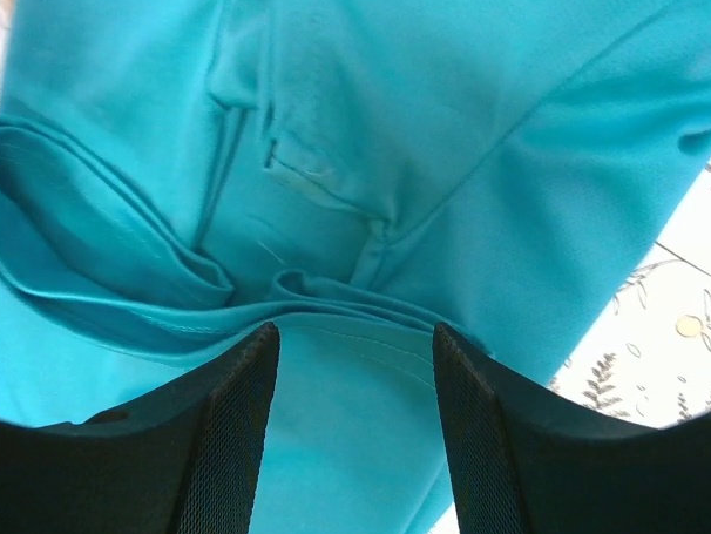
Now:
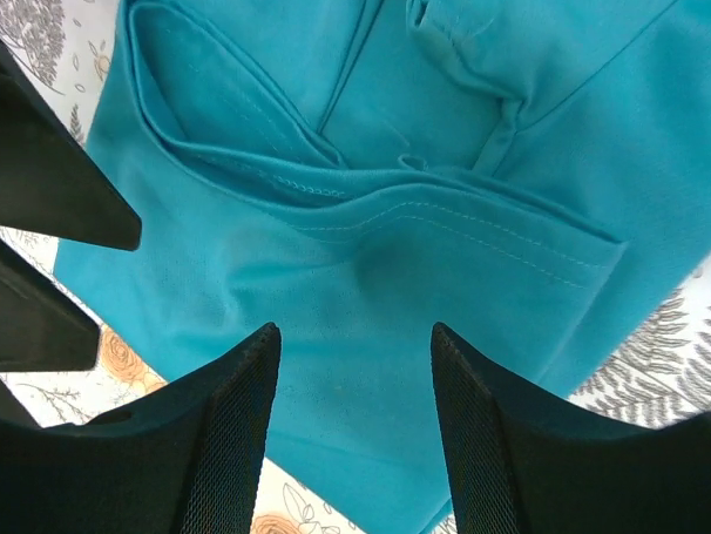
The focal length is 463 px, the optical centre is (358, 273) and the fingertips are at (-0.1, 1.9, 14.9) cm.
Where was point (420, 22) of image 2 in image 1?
[270, 165]
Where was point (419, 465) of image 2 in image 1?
out of view
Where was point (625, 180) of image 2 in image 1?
[493, 289]
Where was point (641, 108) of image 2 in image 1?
[496, 223]
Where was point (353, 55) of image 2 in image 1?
[221, 173]
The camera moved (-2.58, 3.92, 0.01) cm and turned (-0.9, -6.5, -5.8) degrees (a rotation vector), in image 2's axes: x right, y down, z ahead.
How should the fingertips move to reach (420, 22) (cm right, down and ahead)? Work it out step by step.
Match in image 1: (270, 165)
Lens distortion: small
With the camera's turn undone = (270, 165) rotated by (0.9, 6.5, 5.8) degrees = (335, 153)
Disparity in y = 153 - 22 = 131 px
Pixels from centre = 153 - 273 = -120 px
Depth = (focal length * move down - pixels from centre * move ahead) / disparity = (463 * 3.92 - (-120) * 0.01) / 131 = (1814.96 - (-1.2)) / 131 = 1816.16 / 131 = 13.9 cm
Right of the camera = (x - centre x) * depth / focal length = (420 - 358) * 13.9 / 463 = 1.9 cm
Down from the camera = (y - centre y) * depth / focal length = (22 - 273) * 13.9 / 463 = -7.5 cm
From the fingertips = (right, down, depth) - fingertips = (1.9, -7.5, 13.9) - (-0.1, 1.9, 14.9) = (2.0, -9.4, -1.0) cm
Is that point where the fingertips would close? no
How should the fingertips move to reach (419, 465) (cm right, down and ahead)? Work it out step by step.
Match in image 1: out of view, so can't triangulate
Depth by eye ≈ 19.7 cm
Right of the camera = (x - centre x) * depth / focal length = (419 - 358) * 19.7 / 463 = 2.6 cm
Down from the camera = (y - centre y) * depth / focal length = (465 - 273) * 19.7 / 463 = 8.2 cm
From the fingertips = (right, down, depth) - fingertips = (2.6, 8.2, 19.7) - (-0.1, 1.9, 14.9) = (2.7, 6.3, 4.8) cm
Is that point where the fingertips would close? no
